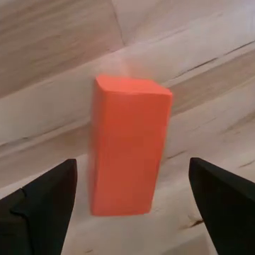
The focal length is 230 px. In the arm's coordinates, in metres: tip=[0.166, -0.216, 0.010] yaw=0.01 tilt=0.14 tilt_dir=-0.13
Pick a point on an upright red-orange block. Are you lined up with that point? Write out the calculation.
Upright red-orange block: at (127, 144)
Going straight down, the gripper lands at: (137, 166)
Offset right in the image ≈ -0.006 m
Offset up in the image ≈ 0.014 m
Image right, in the arm's axes = (cos(yaw), sin(yaw)) = (cos(0.01), sin(0.01)) = (1.000, 0.010)
Image up, in the arm's axes = (-sin(yaw), cos(yaw)) = (-0.010, 1.000)
Move = offset right · image right + offset up · image up = -0.006 · (1.000, 0.010) + 0.014 · (-0.010, 1.000) = (-0.006, 0.014) m
New position = tip + move = (0.166, -0.216) + (-0.006, 0.014) = (0.160, -0.202) m
Distance to move = √((-0.006)² + 0.014²) = 0.015 m
Lined up (within 0.02 m)? 0.015 < 0.02, so yes
